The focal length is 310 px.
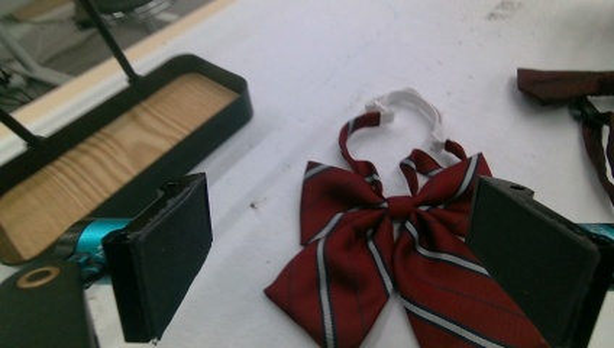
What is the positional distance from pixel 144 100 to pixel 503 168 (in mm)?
301

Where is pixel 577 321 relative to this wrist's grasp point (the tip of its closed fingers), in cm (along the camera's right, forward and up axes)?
(4.1, -5.3, -2.1)

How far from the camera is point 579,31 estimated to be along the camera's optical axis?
0.313 meters

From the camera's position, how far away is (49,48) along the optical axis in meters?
1.642

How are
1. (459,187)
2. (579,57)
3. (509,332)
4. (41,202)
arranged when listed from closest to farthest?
(509,332)
(459,187)
(41,202)
(579,57)

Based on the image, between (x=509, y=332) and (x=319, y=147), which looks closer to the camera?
(x=509, y=332)

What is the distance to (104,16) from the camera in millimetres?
948

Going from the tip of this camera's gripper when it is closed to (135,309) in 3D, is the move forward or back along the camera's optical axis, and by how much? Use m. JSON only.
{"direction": "back", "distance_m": 0.049}

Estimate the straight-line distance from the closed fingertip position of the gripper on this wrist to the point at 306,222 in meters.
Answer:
0.097

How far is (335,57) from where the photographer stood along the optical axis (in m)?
0.317

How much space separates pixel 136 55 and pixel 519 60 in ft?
1.303

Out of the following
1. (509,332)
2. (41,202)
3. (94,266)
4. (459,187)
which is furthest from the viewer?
(41,202)

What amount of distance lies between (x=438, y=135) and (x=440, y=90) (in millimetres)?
64

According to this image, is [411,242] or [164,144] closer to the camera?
[411,242]

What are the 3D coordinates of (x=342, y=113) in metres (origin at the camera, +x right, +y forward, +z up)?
(0.031, 0.268, 0.050)

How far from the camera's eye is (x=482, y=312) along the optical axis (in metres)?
0.166

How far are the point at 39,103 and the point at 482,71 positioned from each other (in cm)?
45.5

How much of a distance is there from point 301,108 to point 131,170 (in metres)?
0.146

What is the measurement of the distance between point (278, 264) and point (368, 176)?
0.087 meters

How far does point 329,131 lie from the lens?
0.257 meters

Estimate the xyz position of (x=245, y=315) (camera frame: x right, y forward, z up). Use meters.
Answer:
(-0.034, 0.177, -0.081)

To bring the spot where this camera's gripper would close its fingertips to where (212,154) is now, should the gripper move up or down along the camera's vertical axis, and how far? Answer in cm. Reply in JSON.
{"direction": "up", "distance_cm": 2.1}

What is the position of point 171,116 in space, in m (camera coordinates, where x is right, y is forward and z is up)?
(-0.116, 0.269, 0.048)

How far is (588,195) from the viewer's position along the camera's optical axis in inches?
8.05

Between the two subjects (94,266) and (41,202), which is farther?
(41,202)

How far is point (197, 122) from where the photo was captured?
26.4cm

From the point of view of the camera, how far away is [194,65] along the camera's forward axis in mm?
297
